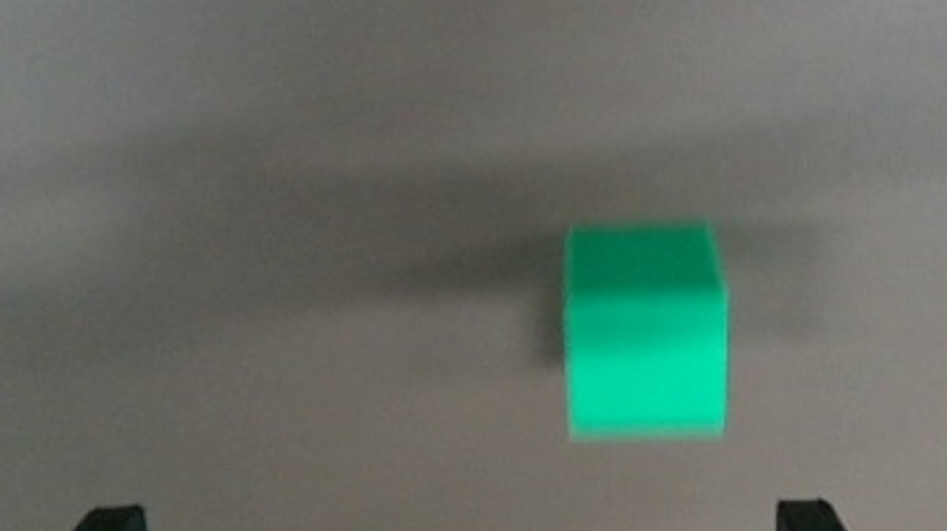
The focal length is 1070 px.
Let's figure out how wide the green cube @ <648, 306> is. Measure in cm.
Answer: 3.5
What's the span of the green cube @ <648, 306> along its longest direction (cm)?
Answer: 5.0
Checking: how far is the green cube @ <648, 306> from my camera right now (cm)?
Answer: 23.2
